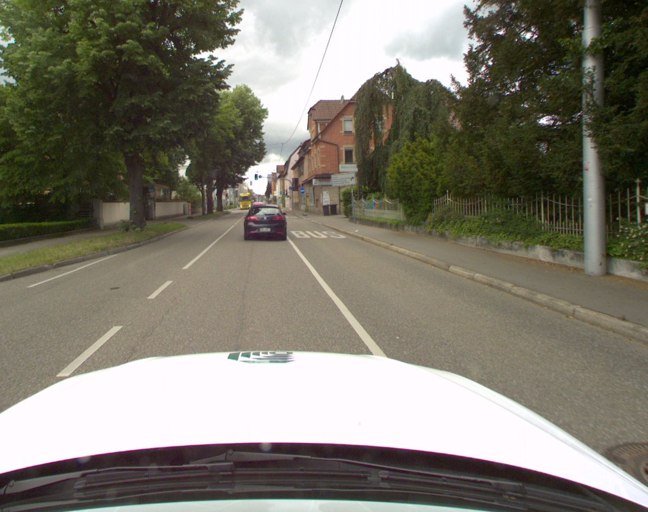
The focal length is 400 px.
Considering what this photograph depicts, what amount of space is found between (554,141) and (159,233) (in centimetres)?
1589

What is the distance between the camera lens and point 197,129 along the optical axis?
16790 millimetres

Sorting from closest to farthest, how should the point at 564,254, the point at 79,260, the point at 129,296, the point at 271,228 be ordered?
the point at 129,296, the point at 564,254, the point at 79,260, the point at 271,228

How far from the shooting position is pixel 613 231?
821 centimetres

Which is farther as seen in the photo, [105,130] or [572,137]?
[105,130]

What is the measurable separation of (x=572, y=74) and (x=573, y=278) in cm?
351

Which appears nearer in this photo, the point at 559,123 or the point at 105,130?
the point at 559,123

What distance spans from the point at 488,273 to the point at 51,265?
34.1 feet

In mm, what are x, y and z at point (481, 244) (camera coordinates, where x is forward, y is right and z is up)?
(12159, 4225, 388)

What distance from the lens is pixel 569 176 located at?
27.9 ft

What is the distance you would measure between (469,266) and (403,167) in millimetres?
8271

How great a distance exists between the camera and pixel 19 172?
17.9m

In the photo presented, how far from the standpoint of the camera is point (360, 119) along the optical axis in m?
27.2

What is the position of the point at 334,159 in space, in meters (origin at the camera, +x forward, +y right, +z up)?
(39.35, 0.85, 9.45)

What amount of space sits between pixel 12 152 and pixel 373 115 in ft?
76.3

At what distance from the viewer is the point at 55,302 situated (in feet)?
20.7

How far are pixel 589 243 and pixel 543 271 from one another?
0.87 meters

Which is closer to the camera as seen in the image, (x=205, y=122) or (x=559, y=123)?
(x=559, y=123)

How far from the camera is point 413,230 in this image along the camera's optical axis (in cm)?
1703

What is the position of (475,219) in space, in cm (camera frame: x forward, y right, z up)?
(1263, 429, 114)

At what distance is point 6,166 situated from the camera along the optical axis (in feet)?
60.2

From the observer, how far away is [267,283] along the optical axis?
757 centimetres

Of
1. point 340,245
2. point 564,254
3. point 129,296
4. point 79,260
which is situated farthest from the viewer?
point 340,245
